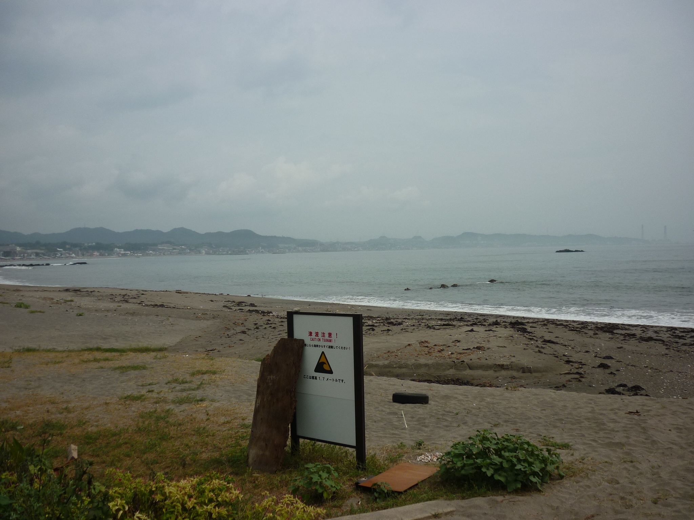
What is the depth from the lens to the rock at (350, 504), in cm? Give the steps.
Opposite edges: (342, 505), (360, 502)
True span across the view ~ 17.7 cm
Span in pixels = sqrt((360 - 342)**2 + (505 - 502)**2) = 18 px
Focal length ~ 660 px
Distance = focal length * true span / span in pixels = 660 * 17.7 / 18 = 649.0 cm
